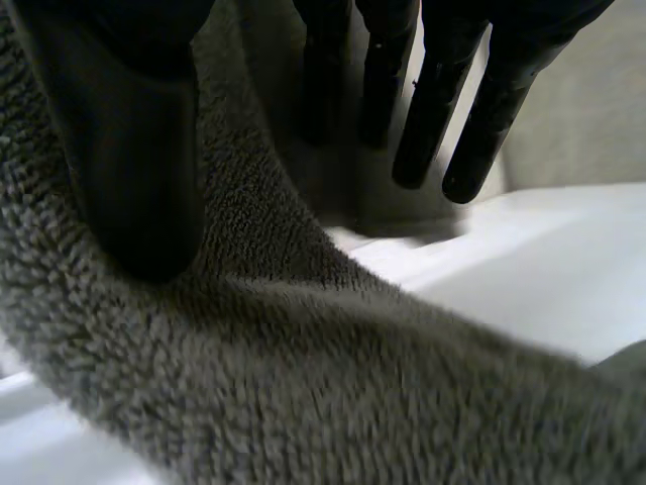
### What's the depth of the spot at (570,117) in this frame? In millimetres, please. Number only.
658

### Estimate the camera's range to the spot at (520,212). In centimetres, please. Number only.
62.5

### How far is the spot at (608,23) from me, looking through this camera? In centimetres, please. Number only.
57.0

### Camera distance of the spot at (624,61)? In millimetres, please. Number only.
567

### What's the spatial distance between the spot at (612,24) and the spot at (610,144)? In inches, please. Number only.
6.8

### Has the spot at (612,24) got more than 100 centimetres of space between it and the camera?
no

